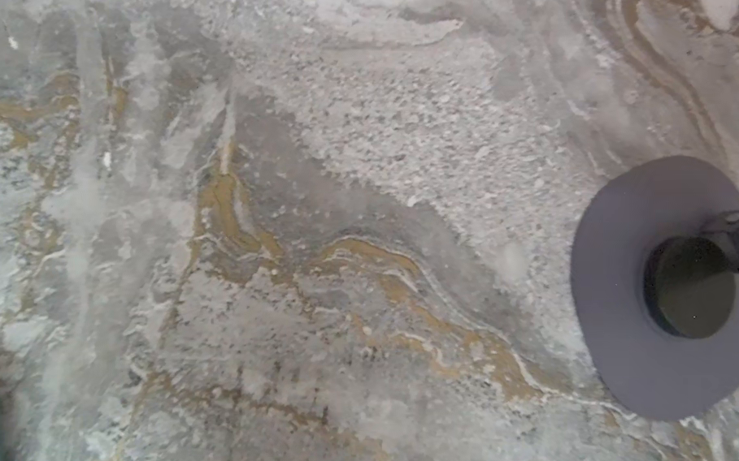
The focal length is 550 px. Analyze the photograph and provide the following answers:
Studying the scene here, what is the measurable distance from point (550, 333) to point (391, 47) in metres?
0.101

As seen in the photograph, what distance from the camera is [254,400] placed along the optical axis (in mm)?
153

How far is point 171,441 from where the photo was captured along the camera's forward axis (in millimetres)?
144

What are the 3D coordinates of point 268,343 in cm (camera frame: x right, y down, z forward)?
(-3.0, 3.1, 15.5)

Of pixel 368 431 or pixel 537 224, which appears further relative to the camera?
pixel 537 224

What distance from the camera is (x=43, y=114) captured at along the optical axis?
0.449ft

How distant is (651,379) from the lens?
7.88 inches

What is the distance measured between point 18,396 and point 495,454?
0.140 meters

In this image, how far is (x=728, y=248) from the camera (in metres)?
0.201

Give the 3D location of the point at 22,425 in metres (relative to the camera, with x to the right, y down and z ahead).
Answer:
(-0.090, 0.048, 0.132)

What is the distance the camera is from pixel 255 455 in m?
0.152

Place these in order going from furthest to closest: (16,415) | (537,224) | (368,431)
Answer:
(537,224) → (368,431) → (16,415)

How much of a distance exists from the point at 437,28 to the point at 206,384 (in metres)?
0.125

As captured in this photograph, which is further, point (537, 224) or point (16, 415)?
point (537, 224)

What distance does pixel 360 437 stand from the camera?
6.43 inches

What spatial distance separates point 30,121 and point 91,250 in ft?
0.118

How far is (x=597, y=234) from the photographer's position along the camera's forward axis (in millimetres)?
196

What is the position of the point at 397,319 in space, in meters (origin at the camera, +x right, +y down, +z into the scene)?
(0.007, 0.026, 0.169)

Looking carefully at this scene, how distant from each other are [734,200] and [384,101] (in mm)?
138

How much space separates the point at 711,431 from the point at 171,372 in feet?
0.616

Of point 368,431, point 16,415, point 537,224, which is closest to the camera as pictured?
point 16,415

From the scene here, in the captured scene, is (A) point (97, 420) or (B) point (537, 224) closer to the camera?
(A) point (97, 420)

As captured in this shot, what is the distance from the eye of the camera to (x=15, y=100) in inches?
5.30
